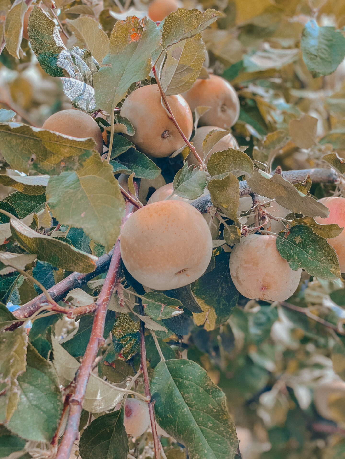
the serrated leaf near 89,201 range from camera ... 32.5 centimetres
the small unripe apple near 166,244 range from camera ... 36.3 centimetres
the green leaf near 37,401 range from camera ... 31.3 centimetres
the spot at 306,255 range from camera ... 42.3 centimetres
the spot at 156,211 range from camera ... 36.9 centimetres
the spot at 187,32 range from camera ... 39.3 centimetres
